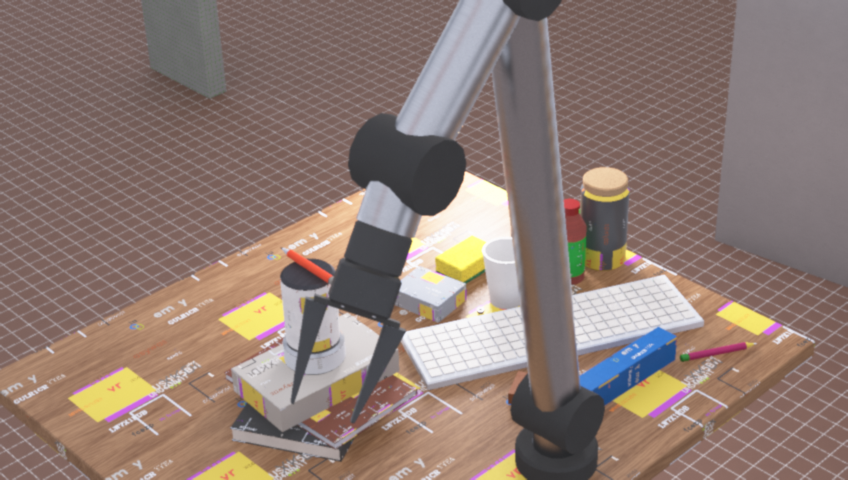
1. Tell me how wide the jar is.
A) 0.3 ft
B) 0.2 ft
B
2. Tell me the distance between the camera and the keyboard.
A) 7.1 ft
B) 10.3 ft
A
3. Order the sponge at <462, 260> and the box at <316, 391> by distance to the camera: which is closest?
A) the box
B) the sponge
A
4. How much length does the jar have?
A) 0.5 ft
B) 2.5 ft
C) 1.1 ft
D) 5.3 ft
A
